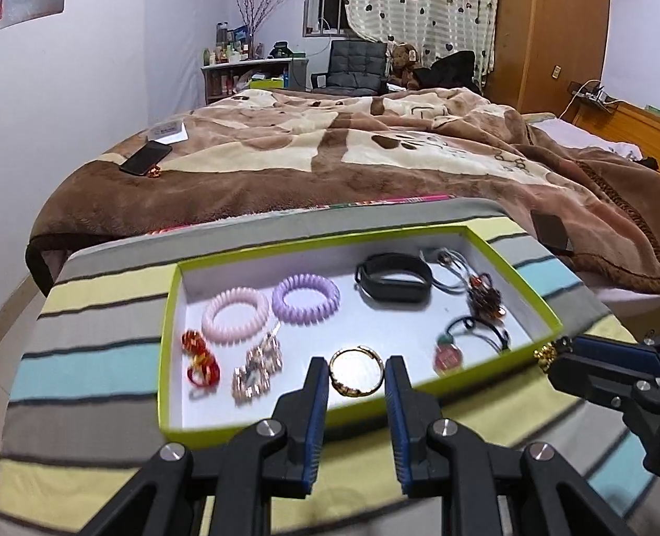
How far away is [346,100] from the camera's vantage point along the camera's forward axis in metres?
1.198

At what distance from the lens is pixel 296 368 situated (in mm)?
207

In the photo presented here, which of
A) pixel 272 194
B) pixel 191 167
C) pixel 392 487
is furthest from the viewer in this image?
pixel 191 167

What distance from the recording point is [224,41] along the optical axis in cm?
205.5

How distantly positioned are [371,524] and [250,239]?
0.913 feet

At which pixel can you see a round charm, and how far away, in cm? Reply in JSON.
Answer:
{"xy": [447, 358], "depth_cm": 20.3}

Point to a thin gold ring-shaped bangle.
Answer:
[357,372]

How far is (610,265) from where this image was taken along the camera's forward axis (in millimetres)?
447

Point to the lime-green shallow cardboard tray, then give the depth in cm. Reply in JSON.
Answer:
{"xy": [167, 343], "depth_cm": 18.8}

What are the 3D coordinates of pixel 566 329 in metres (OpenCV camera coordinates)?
(0.212, 0.053, 0.229)

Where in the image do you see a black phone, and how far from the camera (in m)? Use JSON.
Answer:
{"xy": [145, 157], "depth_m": 0.685}

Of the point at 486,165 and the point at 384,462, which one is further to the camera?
the point at 486,165

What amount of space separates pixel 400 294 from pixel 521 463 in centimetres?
19.6

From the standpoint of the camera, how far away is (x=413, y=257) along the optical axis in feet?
0.934

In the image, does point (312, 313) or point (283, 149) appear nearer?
point (312, 313)

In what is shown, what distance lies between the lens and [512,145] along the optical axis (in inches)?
38.47

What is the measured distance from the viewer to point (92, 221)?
52.1cm

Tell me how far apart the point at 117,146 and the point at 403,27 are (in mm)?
2268

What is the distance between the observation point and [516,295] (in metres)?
0.244

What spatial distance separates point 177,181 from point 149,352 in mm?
513

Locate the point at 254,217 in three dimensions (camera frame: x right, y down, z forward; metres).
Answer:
(-0.088, -0.059, 0.363)
